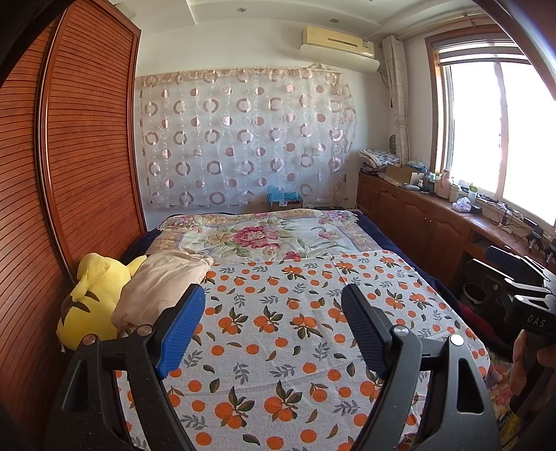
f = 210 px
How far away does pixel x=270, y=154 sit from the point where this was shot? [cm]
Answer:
199 cm
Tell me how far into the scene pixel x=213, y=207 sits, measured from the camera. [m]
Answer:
2.11 m
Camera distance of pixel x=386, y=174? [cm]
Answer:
175 cm
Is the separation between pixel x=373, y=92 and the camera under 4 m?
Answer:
yes
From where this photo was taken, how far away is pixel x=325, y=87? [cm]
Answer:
172 cm
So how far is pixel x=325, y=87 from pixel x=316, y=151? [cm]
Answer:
69 cm
